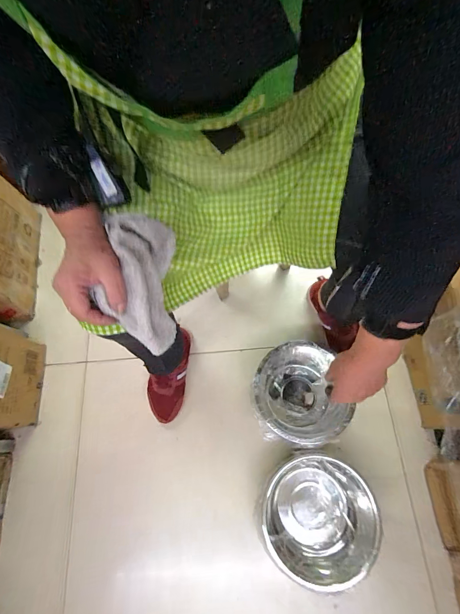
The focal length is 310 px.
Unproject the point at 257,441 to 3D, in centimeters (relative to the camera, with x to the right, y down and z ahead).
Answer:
(6.7, 32.8, 75.7)

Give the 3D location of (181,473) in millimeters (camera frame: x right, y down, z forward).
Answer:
(-119, 408, 766)

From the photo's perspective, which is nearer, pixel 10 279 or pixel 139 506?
pixel 139 506

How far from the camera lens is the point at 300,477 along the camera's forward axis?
0.716 meters

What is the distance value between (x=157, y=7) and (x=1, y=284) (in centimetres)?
79.7

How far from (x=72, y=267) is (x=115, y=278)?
0.050 meters

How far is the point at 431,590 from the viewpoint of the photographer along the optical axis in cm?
67.5

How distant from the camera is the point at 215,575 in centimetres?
70.3

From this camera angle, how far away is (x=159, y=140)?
0.389 m

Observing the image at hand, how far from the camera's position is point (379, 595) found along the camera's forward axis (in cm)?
68.2

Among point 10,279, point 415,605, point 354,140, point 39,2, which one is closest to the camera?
point 39,2

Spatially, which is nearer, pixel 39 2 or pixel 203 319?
pixel 39 2

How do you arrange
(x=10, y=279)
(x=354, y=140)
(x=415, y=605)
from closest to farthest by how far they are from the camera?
(x=354, y=140)
(x=415, y=605)
(x=10, y=279)

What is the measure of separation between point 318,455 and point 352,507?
0.498ft

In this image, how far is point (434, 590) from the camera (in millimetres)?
674

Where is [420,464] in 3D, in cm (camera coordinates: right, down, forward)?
(45.7, 37.5, 74.4)

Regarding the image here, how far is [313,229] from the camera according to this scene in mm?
445

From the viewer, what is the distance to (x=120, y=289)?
37.0cm

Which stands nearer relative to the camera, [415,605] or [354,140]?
[354,140]

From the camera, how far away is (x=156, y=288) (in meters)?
0.413

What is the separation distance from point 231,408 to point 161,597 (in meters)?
0.441

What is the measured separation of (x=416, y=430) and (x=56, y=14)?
0.943m

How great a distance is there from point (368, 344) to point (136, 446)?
65.1 cm
